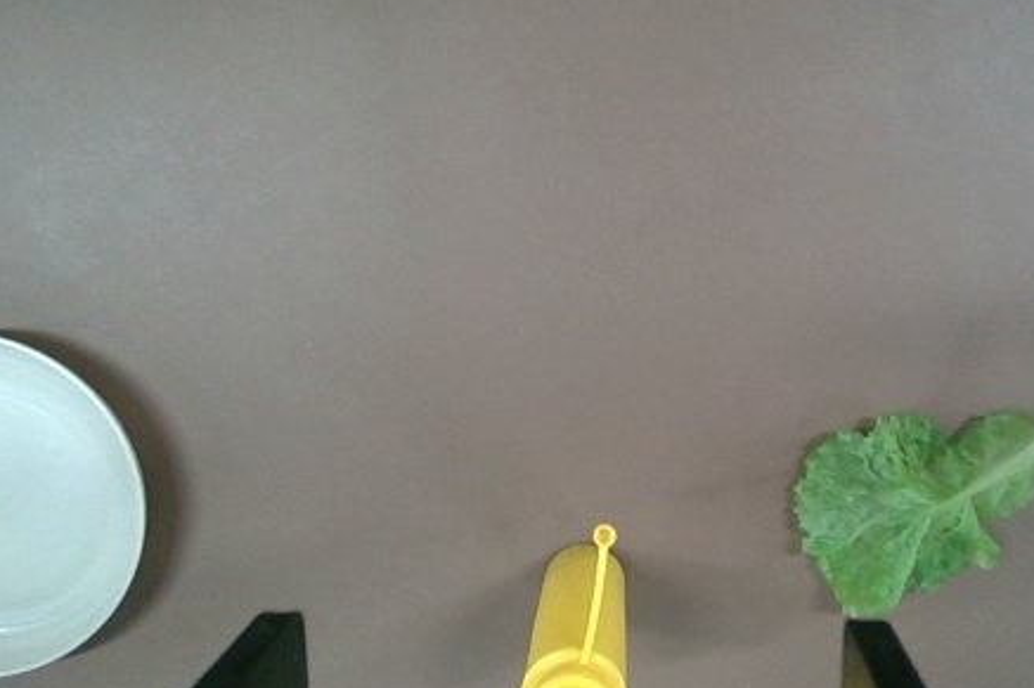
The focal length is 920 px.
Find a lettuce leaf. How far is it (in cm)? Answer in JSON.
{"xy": [921, 504], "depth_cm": 53.1}
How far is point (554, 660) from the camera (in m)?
0.416
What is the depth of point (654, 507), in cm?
54.7
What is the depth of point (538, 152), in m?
0.524
